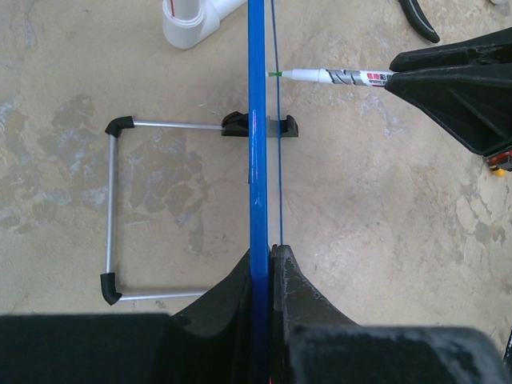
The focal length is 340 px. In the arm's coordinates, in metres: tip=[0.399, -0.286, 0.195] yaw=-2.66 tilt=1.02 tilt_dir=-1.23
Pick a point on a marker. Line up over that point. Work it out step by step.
Marker: pixel (332, 76)
Where the gripper would land: (233, 250)
Offset right in the image ≈ 0.052 m
Offset up in the image ≈ 0.118 m
Image right, in the arm's axes = (cos(yaw), sin(yaw)) = (cos(-2.66), sin(-2.66)) = (-0.886, -0.463)
Image up, in the arm's axes = (-sin(yaw), cos(yaw)) = (0.463, -0.886)
Move = offset right × image right + offset up × image up = 0.052 × (-0.886, -0.463) + 0.118 × (0.463, -0.886) = (0.009, -0.129) m
Target = tip + move = (0.399, -0.286) + (0.009, -0.129) = (0.408, -0.415) m
Distance to move = √(0.009² + (-0.129)²) = 0.129 m
Already lined up (within 0.02 m)? 0.129 ≥ 0.02, so no
